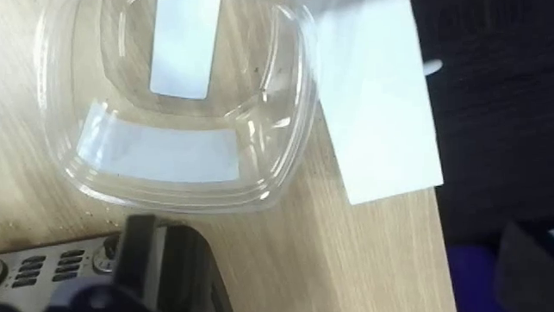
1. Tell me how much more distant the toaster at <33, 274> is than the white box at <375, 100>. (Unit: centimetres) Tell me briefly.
About 7.7 cm further away.
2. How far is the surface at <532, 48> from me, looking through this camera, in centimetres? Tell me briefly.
Somewhere near 137.3 cm.
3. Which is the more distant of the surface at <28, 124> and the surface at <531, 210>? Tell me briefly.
The surface at <531, 210>.
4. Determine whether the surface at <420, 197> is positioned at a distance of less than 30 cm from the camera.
no
